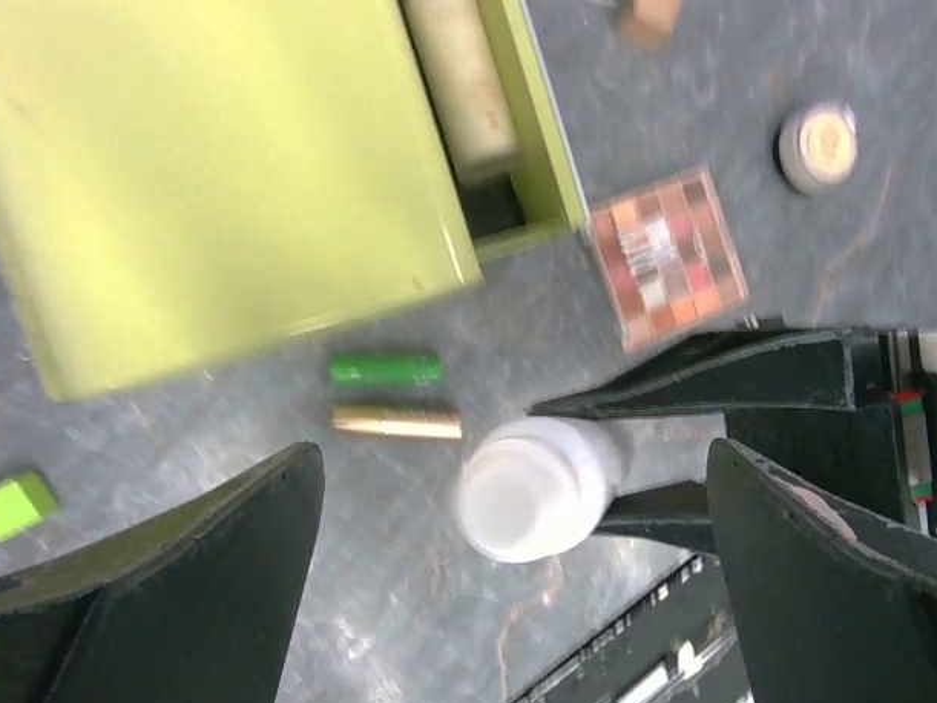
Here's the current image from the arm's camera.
Query: Would a depth camera at this viewpoint give the small green cube seen at (16, 502) a lesser depth reading than the box lid?
Result: no
Query: In a selfie-style mirrored version of this photo, is the small green cube seen at (16, 502) on the left side?
Result: no
Query: Which way does the box lid travel if it's shoved inward, toward the photo's middle, right or left?
Result: right
Query: If this photo is mirrored horizontally, which side of the white bottle seen at (545, 468) will the box lid be on, right or left?
Result: right
Query: In a mirrored copy of the camera image, which side of the white bottle seen at (545, 468) would the small green cube seen at (16, 502) appear on: left or right?
Result: right
Query: At a constant speed, which of the small green cube seen at (16, 502) or the white bottle seen at (545, 468) would the camera reach sooner if heading straight for it?
Result: the white bottle
